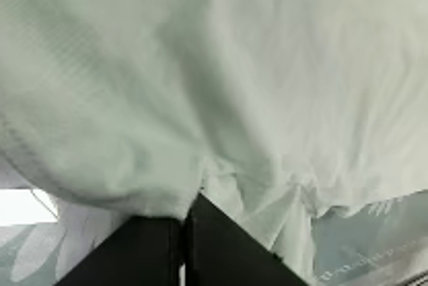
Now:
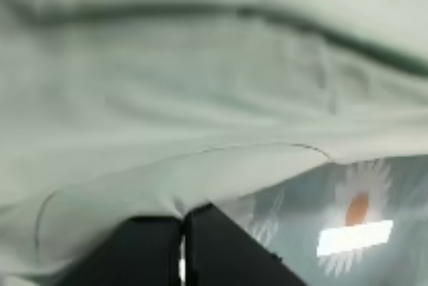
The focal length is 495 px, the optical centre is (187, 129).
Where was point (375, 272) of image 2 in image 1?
[403, 221]
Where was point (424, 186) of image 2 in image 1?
out of view
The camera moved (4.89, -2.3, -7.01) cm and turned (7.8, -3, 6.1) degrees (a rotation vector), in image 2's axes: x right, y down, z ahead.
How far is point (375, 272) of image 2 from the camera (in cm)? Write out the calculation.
Same point in image 1: (403, 221)
Lens distortion: small
With the camera's turn undone = (403, 221) rotated by (-7.8, 3, -6.1) degrees = (455, 269)
Parallax in x = 455 − 375 = 80 px
Pixels from centre = 455 − 187 = 268 px
Depth = (focal length × move right − pixels from centre × move ahead) ÷ parallax = (495 × 4.89 − 268 × (-7.01)) ÷ 80 = (2420.55 − (-1878.68)) ÷ 80 = 4299.23 ÷ 80 = 53.7 cm
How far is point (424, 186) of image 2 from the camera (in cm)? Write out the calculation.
Same point in image 1: out of view, so can't triangulate
Estimated depth ≈ 56.7 cm
